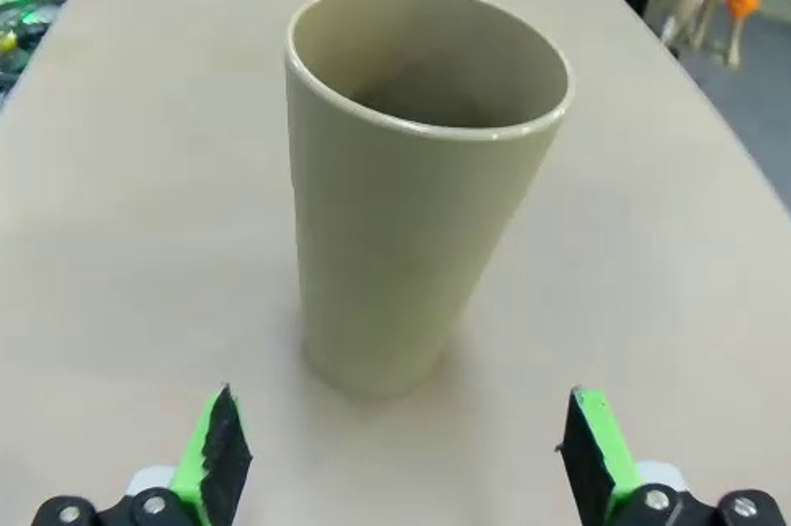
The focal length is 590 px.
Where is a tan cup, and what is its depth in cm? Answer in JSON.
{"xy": [420, 190], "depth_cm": 15.5}
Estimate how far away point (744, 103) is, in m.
2.297
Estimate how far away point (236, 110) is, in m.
0.382
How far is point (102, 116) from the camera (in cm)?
36.1
